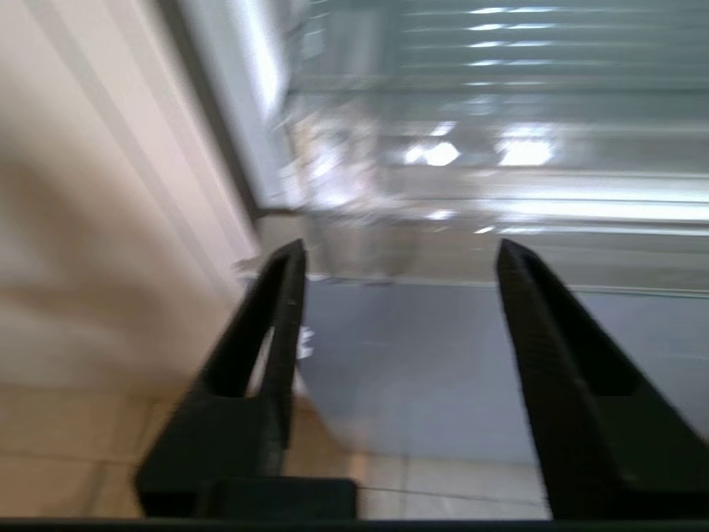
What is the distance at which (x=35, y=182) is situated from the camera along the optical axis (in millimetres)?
442

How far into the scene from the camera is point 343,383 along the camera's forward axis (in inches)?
23.31

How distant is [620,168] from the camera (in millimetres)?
341

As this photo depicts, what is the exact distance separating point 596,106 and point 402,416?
50.0 centimetres

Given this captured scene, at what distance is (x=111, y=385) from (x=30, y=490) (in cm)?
28.7

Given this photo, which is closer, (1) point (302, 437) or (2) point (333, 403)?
(2) point (333, 403)

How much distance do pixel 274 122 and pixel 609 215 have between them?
0.874ft

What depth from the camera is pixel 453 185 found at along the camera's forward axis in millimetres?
370

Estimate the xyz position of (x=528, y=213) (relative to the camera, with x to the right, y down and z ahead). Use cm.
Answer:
(13.9, -4.2, 38.4)

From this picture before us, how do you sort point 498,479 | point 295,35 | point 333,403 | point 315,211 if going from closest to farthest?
1. point 295,35
2. point 315,211
3. point 333,403
4. point 498,479

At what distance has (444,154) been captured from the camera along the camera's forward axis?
0.36 metres

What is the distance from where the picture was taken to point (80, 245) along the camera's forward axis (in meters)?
0.54

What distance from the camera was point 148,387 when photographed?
1.06 metres

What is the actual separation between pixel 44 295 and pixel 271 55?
1.854ft

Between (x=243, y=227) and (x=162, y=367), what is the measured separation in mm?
552

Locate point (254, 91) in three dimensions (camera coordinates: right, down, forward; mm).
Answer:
(-64, -110, 306)

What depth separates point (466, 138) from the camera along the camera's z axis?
350mm

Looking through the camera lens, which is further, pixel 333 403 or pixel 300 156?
pixel 333 403

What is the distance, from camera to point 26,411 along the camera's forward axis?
114.7 centimetres

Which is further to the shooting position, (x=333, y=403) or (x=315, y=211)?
(x=333, y=403)

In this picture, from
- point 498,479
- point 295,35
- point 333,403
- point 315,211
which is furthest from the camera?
point 498,479

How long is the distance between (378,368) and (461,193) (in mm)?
238

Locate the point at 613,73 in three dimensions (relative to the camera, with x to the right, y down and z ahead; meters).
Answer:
(0.187, -0.139, 0.344)
